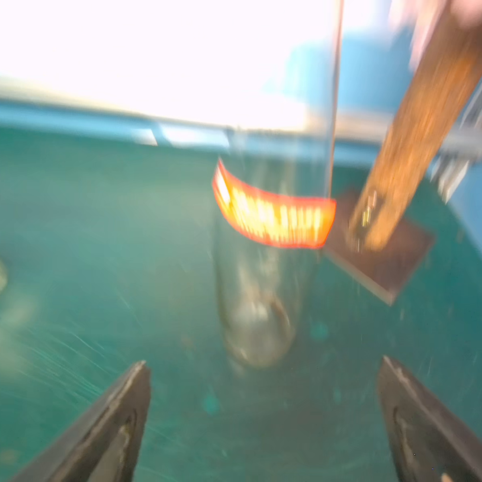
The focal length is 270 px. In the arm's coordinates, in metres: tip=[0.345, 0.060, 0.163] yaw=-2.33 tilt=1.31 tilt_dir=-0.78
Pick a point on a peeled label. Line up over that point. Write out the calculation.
Peeled label: at (283, 221)
Where the gripper would land: (241, 473)
Error right in the image ≈ 0.013 m
Error up in the image ≈ 0.081 m
Image right, in the arm's axes = (cos(yaw), sin(yaw)) = (cos(-2.33), sin(-2.33)) = (-0.688, -0.725)
Image up, in the arm's axes = (-sin(yaw), cos(yaw)) = (0.725, -0.688)
Move = error right * image right + error up * image up = 0.013 * (-0.688, -0.725) + 0.081 * (0.725, -0.688) = (0.050, -0.065) m
Goal = tip + move = (0.345, 0.060) + (0.050, -0.065) = (0.395, -0.005) m
Length of the move = sqrt(0.050^2 + (-0.065)^2) = 0.082 m
Lined up already (within 0.02 m)? 0.082 >= 0.02, so no
